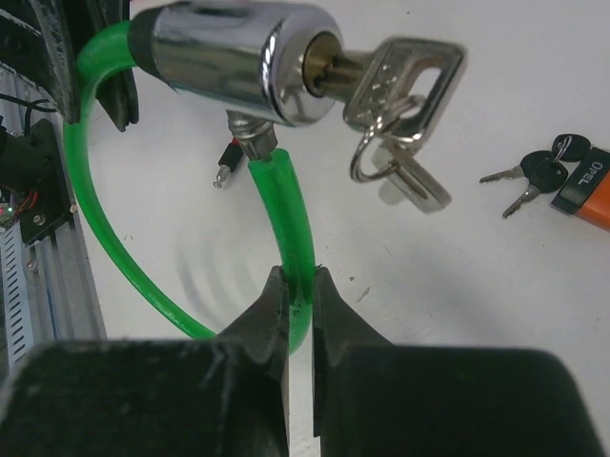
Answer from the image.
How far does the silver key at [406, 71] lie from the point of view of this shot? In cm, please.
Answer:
Somewhere near 7.8 centimeters.
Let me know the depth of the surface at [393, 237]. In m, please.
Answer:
Roughly 0.300 meters.
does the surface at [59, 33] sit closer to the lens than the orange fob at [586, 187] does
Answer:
yes
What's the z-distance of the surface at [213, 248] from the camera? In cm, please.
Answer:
It's about 35.5 centimeters away.
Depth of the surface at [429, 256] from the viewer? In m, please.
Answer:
Its depth is about 0.285 meters.
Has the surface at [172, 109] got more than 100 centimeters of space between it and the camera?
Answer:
no
